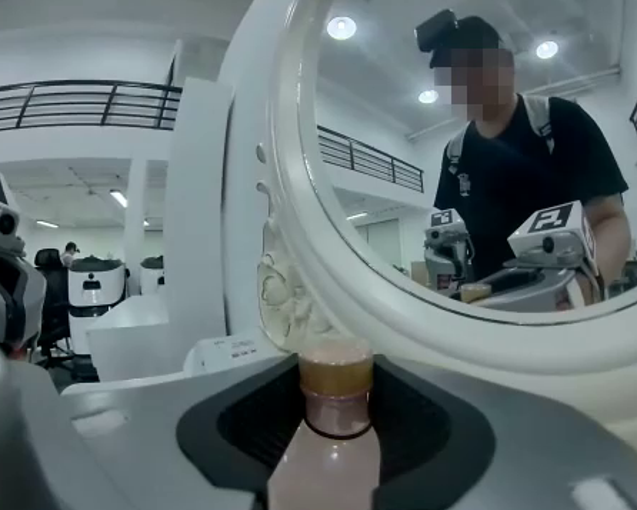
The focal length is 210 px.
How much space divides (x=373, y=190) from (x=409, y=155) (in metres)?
1.504

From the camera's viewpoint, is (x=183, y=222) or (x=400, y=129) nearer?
(x=183, y=222)

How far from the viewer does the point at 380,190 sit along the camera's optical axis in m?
4.340

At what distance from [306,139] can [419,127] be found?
540.6 cm

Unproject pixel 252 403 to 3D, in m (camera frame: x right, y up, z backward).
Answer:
(-0.023, -0.050, -0.064)

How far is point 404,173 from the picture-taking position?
14.904 feet

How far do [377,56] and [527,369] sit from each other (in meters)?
4.433

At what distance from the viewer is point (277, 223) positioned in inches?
10.58

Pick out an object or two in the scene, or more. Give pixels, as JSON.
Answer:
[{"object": "small bottle", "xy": [326, 463]}]

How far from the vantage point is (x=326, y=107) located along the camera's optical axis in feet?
11.853

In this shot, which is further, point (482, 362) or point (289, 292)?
point (289, 292)

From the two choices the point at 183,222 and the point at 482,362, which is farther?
the point at 183,222

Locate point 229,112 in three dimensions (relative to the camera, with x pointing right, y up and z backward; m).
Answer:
(-0.457, 0.699, -0.931)

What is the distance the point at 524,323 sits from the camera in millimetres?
82

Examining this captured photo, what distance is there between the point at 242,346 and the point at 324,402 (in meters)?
0.266

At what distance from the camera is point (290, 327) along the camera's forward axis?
0.860 feet

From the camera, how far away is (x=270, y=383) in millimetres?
75

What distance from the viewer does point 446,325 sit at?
4.22 inches
